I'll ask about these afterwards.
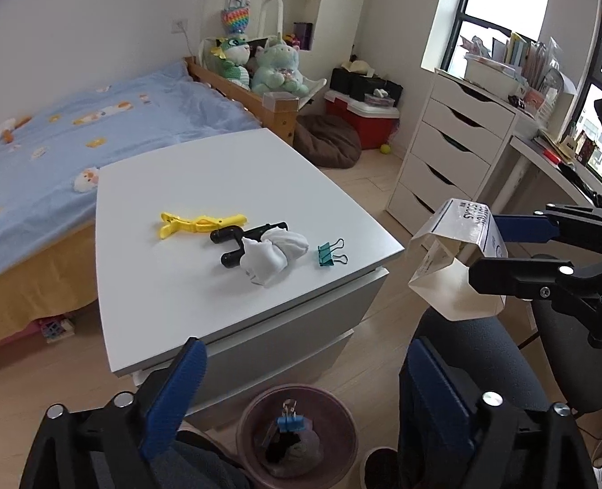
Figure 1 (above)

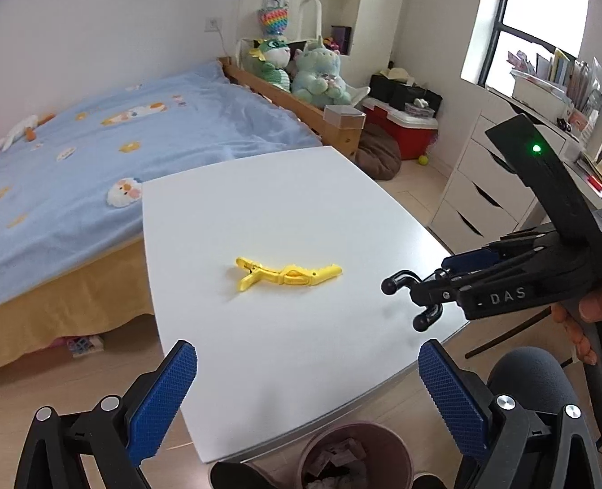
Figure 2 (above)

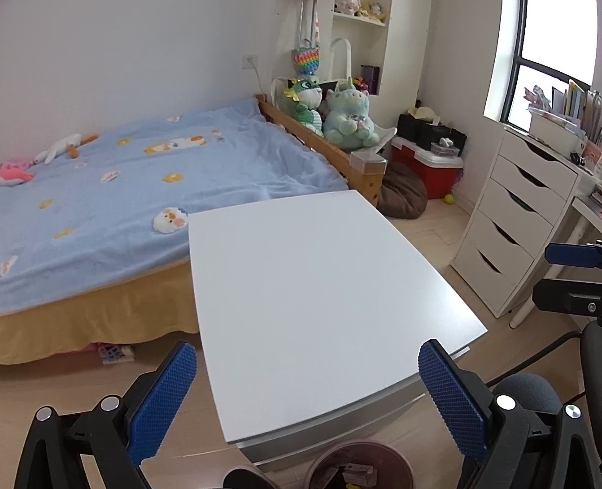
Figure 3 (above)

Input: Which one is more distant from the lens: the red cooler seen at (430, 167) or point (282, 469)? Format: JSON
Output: {"value": "red cooler seen at (430, 167)"}
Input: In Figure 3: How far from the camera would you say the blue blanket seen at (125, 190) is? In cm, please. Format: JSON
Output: {"value_cm": 71.8}
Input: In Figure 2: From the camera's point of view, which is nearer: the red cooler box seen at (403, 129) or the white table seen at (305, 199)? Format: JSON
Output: {"value": "white table"}
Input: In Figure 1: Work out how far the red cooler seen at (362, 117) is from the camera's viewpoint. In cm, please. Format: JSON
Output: {"value_cm": 147.5}
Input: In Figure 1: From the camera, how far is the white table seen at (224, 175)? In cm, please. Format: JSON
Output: {"value_cm": 39.1}
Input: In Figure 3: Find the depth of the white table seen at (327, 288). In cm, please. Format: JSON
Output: {"value_cm": 35.0}
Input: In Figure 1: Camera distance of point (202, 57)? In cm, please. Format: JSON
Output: {"value_cm": 105.8}
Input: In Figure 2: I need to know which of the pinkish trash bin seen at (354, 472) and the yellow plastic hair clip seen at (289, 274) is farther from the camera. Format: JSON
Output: {"value": "pinkish trash bin"}
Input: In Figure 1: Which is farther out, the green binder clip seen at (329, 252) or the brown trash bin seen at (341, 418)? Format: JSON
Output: {"value": "brown trash bin"}
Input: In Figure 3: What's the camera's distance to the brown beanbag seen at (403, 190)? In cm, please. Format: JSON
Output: {"value_cm": 147.3}
